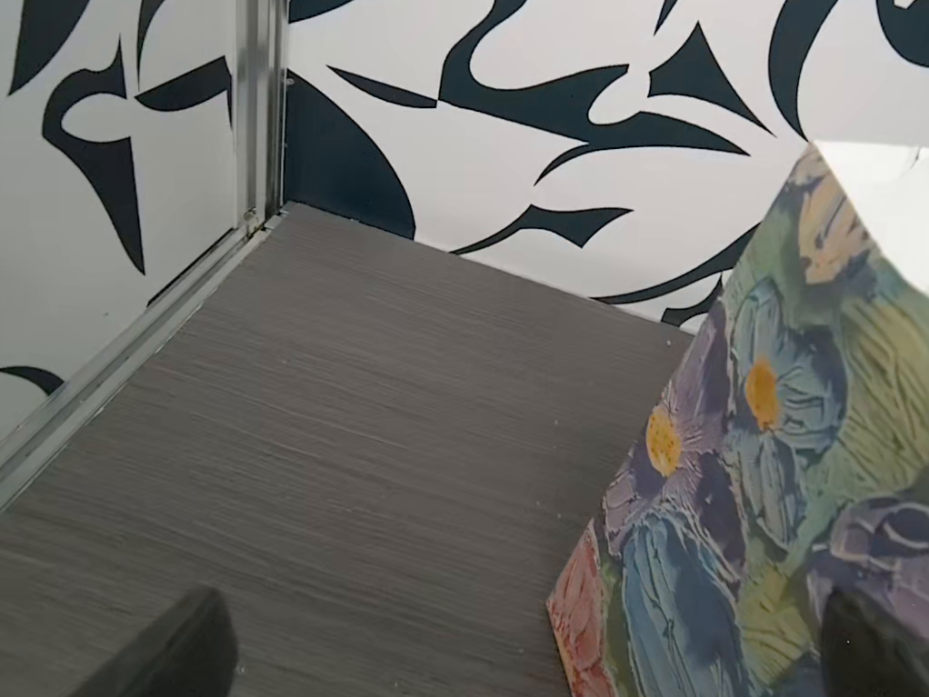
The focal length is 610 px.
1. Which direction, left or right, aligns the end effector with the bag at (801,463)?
Right
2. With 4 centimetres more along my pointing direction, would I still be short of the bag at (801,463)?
Yes
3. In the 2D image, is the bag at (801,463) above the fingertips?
Yes
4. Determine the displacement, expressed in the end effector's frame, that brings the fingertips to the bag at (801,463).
Right by 7.7 centimetres / down by 2.6 centimetres / forward by 6.3 centimetres
